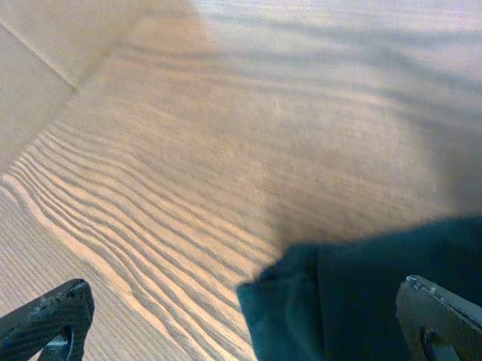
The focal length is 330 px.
The fabric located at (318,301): how do the jaws need to move on all three axes to get there?
A: left 4.0 centimeters / up 6.4 centimeters / forward 5.9 centimeters B: left 4.0 centimeters / down 6.4 centimeters / forward 5.9 centimeters C: right 4.0 centimeters / down 6.4 centimeters / forward 5.9 centimeters D: right 4.0 centimeters / up 6.4 centimeters / forward 5.9 centimeters
C: right 4.0 centimeters / down 6.4 centimeters / forward 5.9 centimeters
